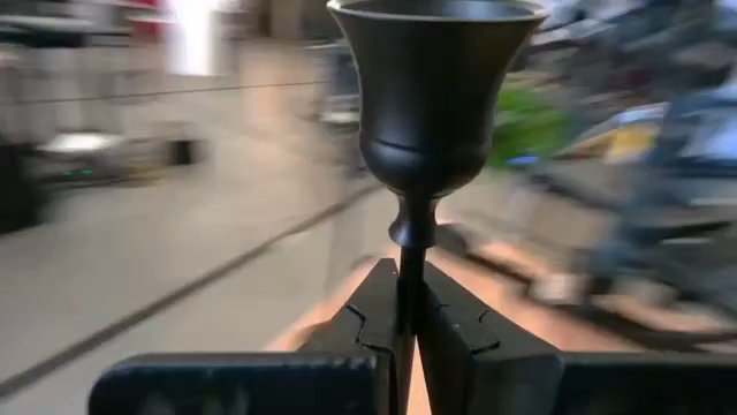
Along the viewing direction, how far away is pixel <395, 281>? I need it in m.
0.09

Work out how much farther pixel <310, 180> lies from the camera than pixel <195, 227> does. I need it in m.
0.74

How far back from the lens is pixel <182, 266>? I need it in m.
1.92

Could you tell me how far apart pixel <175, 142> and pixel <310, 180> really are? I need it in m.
1.18

